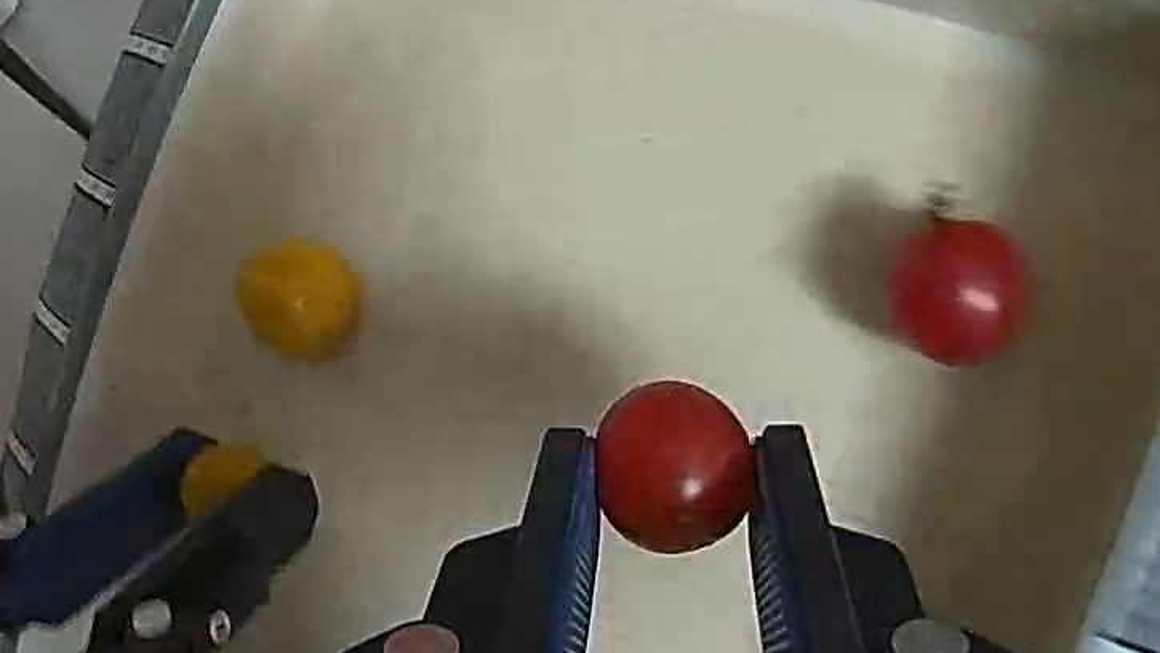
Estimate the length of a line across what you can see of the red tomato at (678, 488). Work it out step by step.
Physical span ≈ 2.1 cm
Opposite edges: (659, 380), (690, 550)
Span in pixels = √((690 − 659)² + (550 − 380)²) = 173 px
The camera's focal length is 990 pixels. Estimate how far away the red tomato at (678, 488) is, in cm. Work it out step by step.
Distance = focal length × physical span ÷ span in pixels = 990 × 2.1 ÷ 173 = 12.0 cm
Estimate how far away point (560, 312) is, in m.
0.18
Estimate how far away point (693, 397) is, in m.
0.12
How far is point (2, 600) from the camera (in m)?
0.14
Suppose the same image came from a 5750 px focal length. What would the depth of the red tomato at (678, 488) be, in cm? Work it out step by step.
Distance = focal length × physical span ÷ span in pixels = 5750 × 2.1 ÷ 173 = 69.8 cm
